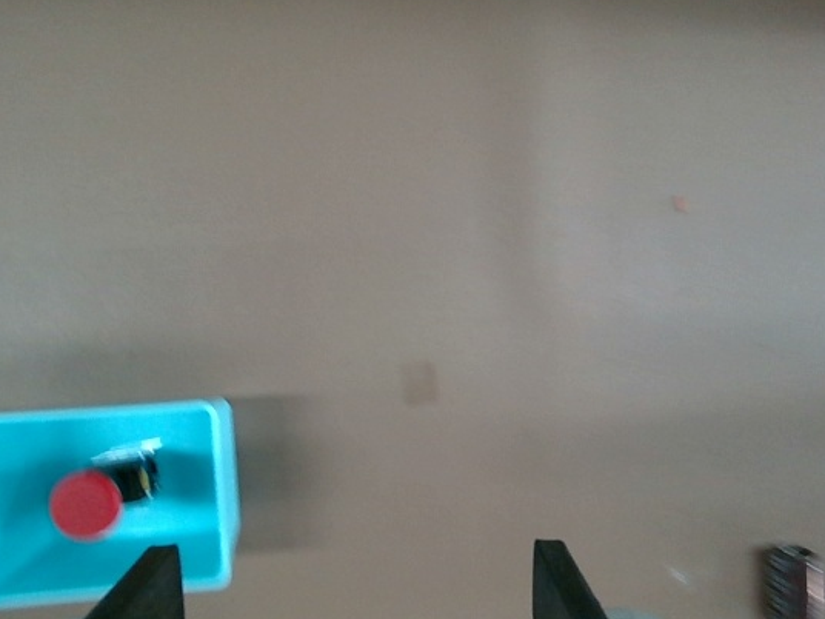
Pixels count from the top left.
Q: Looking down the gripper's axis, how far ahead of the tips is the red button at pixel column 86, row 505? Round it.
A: Around 16 cm
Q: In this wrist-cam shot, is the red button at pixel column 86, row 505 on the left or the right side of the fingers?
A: Left
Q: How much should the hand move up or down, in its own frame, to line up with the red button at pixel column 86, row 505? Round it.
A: 5 cm down
